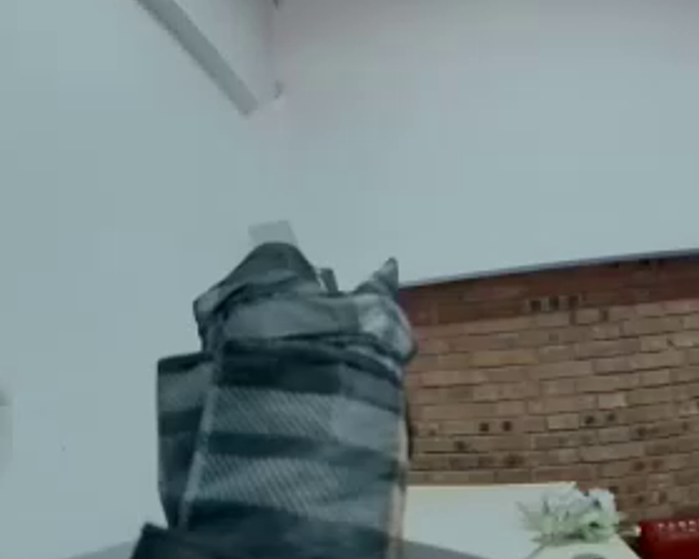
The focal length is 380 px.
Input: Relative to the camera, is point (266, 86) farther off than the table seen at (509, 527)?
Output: yes
